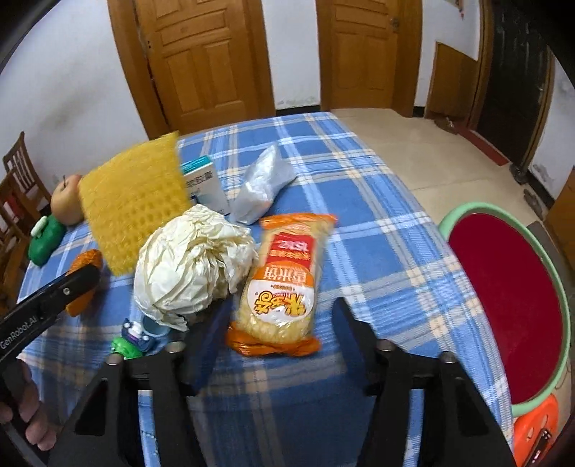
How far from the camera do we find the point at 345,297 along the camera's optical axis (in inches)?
5.06

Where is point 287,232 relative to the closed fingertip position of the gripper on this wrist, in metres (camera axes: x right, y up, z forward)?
(0.002, 0.044, 0.008)

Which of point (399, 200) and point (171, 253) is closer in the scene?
point (171, 253)

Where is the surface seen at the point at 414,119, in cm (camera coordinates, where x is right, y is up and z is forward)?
(125.8, 120.1, 158.8)

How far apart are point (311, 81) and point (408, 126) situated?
906 millimetres

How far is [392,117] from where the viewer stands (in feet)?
5.236

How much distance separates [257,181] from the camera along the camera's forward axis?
154mm

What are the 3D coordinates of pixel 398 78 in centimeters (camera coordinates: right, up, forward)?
(109.0, 158.4, 143.2)

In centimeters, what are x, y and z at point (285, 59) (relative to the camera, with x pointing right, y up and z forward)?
(2.1, 127.4, 111.7)

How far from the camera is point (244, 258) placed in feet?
0.348

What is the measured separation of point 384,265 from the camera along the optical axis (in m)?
0.138

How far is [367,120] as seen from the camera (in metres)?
1.531

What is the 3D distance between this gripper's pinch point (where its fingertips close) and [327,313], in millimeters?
26

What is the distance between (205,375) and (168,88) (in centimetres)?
197.8

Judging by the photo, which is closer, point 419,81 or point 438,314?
point 438,314

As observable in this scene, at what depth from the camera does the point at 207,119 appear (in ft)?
5.125

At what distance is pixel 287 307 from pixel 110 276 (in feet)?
0.531

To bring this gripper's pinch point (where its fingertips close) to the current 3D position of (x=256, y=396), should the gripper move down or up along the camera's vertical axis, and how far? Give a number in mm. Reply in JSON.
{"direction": "down", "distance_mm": 43}

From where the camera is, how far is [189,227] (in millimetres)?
99

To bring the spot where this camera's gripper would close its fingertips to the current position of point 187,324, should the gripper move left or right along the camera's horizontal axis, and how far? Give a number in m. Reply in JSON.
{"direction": "left", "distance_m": 0.047}

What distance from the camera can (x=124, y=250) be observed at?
0.120 metres

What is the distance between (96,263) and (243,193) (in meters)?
0.137

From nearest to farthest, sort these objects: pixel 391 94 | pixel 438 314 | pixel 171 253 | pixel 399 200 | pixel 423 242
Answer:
pixel 171 253, pixel 438 314, pixel 423 242, pixel 399 200, pixel 391 94

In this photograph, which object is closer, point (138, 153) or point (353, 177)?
point (138, 153)

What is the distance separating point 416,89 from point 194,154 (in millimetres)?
2215

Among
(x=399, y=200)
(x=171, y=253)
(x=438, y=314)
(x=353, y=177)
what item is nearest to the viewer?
(x=171, y=253)

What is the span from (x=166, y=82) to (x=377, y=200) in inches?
75.11
